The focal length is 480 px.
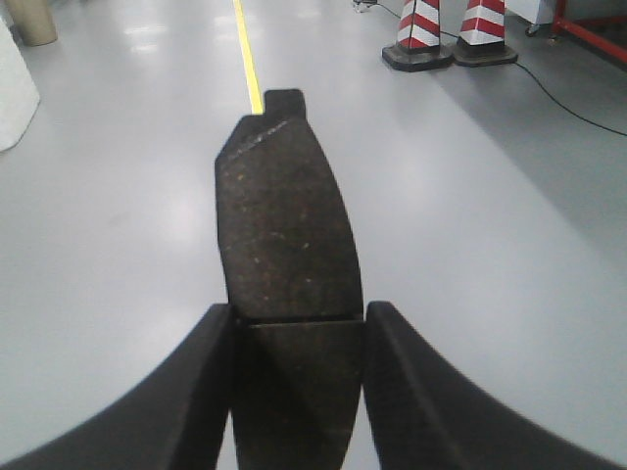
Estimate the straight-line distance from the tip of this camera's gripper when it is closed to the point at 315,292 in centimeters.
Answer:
1.3

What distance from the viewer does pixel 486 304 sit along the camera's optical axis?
128.7cm

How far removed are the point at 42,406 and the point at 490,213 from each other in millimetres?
1343

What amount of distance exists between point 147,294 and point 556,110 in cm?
181.0

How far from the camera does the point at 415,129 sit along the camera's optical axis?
6.680 ft

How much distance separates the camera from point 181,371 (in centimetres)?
8.4

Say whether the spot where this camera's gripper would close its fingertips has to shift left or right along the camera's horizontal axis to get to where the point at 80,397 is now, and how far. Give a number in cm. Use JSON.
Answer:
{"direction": "left", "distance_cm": 51.2}

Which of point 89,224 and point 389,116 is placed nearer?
point 89,224

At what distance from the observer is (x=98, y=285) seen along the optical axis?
1412 millimetres

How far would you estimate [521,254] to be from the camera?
1.421m

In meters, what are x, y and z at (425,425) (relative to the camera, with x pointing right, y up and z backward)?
(0.021, -0.035, -0.081)

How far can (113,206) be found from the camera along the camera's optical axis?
5.652ft

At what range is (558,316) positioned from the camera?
4.008 ft

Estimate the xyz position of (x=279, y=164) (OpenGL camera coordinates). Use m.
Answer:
(-0.006, 0.014, -0.130)

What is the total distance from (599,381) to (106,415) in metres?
1.284

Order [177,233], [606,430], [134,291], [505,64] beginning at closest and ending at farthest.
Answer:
[606,430] → [134,291] → [177,233] → [505,64]

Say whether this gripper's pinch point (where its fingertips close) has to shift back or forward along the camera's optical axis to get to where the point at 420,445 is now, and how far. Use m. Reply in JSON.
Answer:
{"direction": "back", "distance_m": 0.037}

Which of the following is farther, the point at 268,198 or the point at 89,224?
the point at 89,224

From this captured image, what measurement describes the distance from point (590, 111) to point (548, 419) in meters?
1.510

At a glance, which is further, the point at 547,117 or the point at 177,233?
the point at 547,117

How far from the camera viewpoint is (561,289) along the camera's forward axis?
4.295 feet

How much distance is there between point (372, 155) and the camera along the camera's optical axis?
74.90 inches

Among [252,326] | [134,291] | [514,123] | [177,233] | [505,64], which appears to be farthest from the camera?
[505,64]

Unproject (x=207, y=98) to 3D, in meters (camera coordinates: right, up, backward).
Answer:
(-0.474, 0.595, -2.442)

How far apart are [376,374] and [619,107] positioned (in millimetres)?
2410

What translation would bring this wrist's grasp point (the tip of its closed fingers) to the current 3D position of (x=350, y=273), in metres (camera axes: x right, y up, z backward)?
(0.013, 0.015, -0.008)

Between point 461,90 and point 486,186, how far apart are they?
2.560 feet
